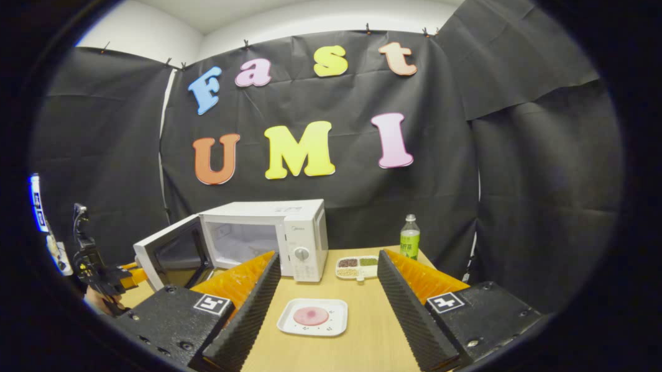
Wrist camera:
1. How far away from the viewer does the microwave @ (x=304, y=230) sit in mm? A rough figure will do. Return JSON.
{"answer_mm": 546}
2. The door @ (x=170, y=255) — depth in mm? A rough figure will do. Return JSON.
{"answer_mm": 423}
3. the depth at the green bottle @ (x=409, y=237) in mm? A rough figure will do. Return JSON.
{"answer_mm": 581}
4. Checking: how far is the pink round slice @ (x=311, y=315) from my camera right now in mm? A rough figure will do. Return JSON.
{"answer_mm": 398}
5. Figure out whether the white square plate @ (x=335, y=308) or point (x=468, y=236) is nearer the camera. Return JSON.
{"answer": "white square plate @ (x=335, y=308)"}
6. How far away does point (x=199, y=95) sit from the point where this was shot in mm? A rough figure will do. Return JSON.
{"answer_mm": 962}
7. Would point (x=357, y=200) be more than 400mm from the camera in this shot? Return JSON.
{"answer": true}
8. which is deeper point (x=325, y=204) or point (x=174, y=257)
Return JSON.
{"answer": "point (x=325, y=204)"}
